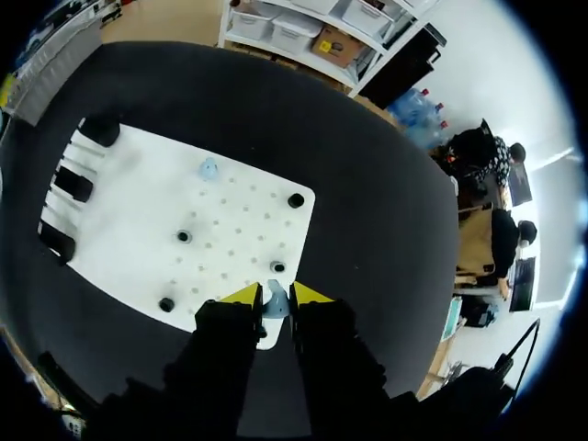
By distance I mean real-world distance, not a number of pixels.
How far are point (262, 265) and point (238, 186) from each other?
71mm

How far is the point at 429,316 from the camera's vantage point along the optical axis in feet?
0.73

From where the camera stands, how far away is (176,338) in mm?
129

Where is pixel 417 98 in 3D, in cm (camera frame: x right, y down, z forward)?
(116.9, -100.2, 115.2)

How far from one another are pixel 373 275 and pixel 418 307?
0.12 meters

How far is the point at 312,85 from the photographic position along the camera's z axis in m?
0.23

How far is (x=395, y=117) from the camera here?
56.97 inches

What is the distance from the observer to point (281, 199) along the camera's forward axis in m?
0.17

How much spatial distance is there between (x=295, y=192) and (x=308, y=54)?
4.987 feet

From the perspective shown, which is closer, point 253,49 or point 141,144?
point 141,144

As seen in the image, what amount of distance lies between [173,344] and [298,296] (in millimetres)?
137

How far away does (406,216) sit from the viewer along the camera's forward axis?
9.20 inches

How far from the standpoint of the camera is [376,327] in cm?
18.8

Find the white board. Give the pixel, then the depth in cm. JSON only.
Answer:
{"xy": [233, 216], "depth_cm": 16.0}

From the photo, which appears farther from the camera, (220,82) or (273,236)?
(220,82)

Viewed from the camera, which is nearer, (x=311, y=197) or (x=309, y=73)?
(x=311, y=197)

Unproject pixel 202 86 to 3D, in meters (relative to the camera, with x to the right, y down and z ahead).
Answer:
(-0.095, -0.152, 0.180)

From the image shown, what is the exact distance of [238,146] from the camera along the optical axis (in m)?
0.18

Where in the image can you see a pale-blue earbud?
(277, 303)
